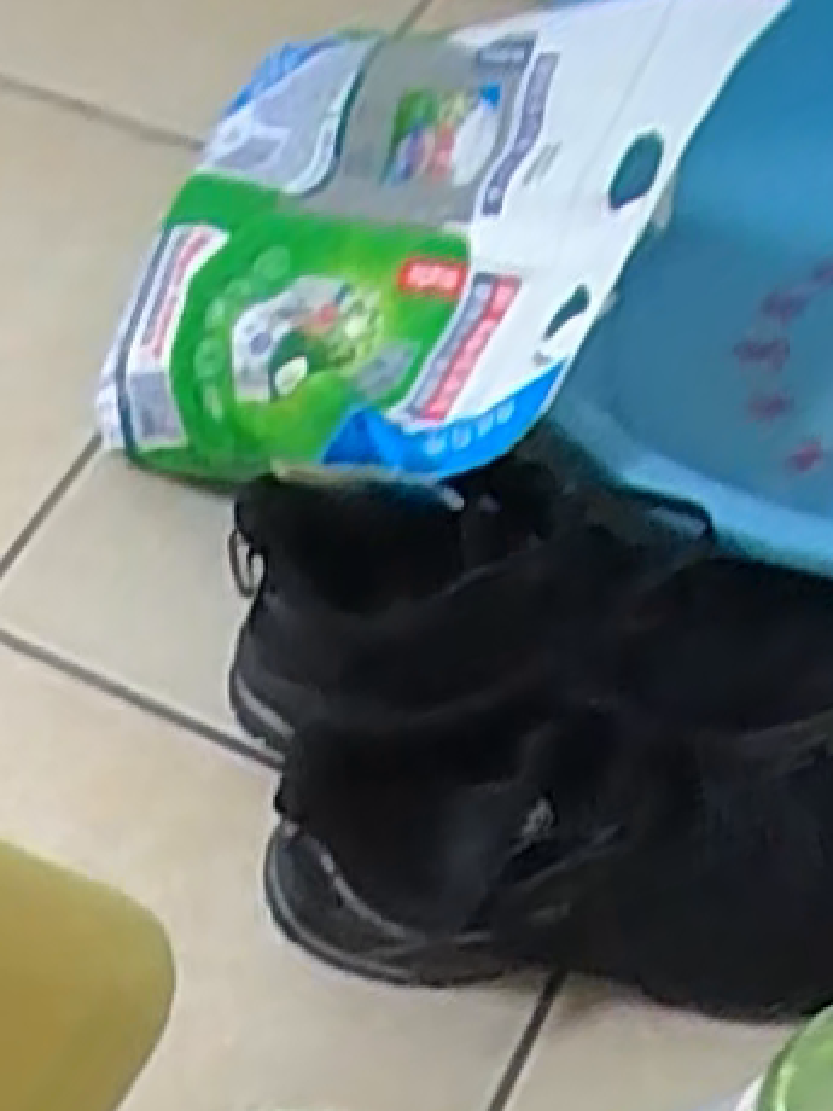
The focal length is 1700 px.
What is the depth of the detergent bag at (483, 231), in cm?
72.9
